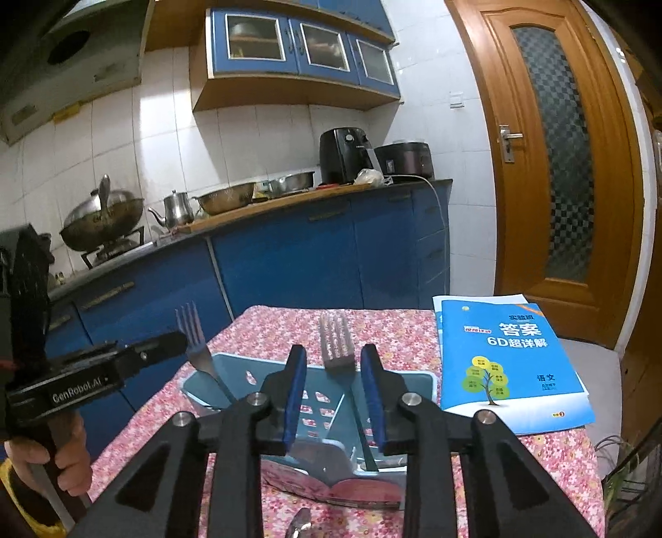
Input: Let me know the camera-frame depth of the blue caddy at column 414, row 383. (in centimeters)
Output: 15.6 cm.
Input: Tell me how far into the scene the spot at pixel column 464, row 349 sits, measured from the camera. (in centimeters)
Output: 29.6 cm.
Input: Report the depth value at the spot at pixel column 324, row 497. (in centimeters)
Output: 15.3 cm.
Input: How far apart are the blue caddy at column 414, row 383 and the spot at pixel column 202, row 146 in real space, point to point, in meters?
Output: 1.159 m.
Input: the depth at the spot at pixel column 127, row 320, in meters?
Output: 0.442 m.
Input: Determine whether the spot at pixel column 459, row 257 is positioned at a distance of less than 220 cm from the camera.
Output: Yes.
